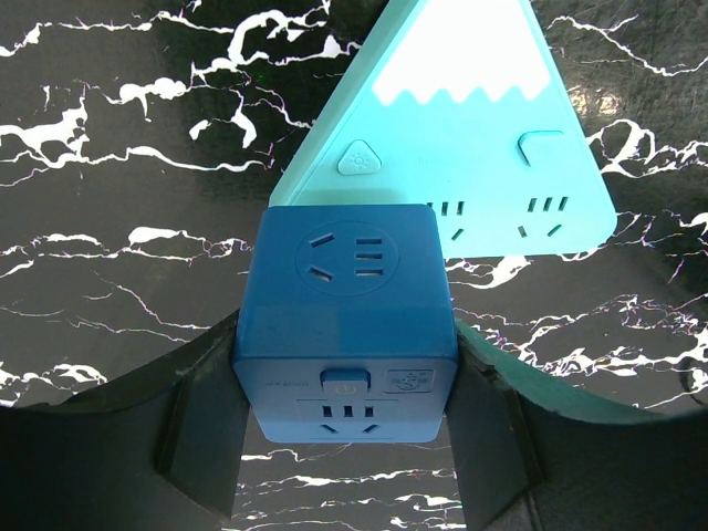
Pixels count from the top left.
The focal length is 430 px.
[request] need width of the dark blue cube socket adapter at pixel (345,321)
(in centimeters)
[reply] ~6 centimeters
[request] I'm trying to tell which is farther from the camera, the dark blue cube socket adapter at pixel (345,321) or the light blue triangular power strip at pixel (465,166).
[reply] The light blue triangular power strip
